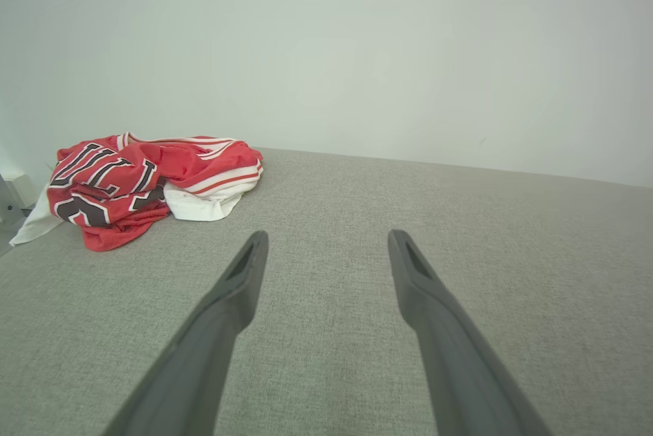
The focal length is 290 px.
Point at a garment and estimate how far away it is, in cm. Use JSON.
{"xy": [121, 173], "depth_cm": 26.6}
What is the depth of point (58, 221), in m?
0.304
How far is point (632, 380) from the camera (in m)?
0.183
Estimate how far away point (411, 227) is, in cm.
29.3
